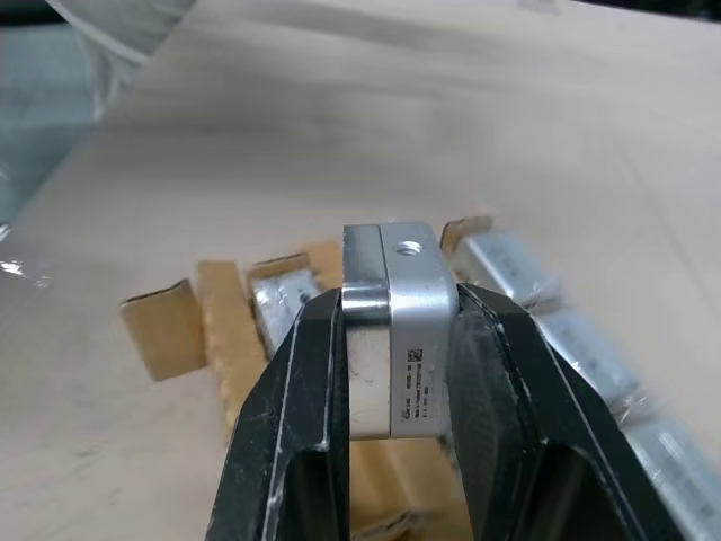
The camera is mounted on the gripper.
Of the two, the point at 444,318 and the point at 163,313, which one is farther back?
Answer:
The point at 163,313.
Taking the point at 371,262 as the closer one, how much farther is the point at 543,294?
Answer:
About 8.3cm.
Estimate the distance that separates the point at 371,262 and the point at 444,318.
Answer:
About 2.0cm.
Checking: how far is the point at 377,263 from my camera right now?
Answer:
About 9.4cm.
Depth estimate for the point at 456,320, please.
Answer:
About 8.4cm.
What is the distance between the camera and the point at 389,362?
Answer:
About 8.9cm.
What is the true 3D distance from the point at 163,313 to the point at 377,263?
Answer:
About 9.7cm.
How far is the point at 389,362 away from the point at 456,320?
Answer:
About 1.6cm.
